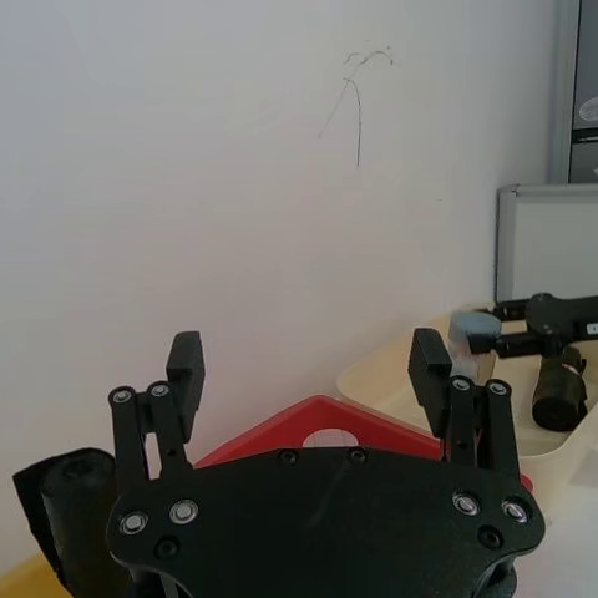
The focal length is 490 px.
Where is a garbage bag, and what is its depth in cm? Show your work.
Pixel: (558, 393)
Edge pixels: (535, 389), (586, 389)
Apparent span = 586 - 535 = 51 px
Real span ~ 6.4 cm
Distance = focal length * real span / apparent span = 490 * 6.4 / 51 = 61.5 cm
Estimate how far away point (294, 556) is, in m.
0.106
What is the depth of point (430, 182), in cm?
79.5
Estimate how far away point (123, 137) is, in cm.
40.0
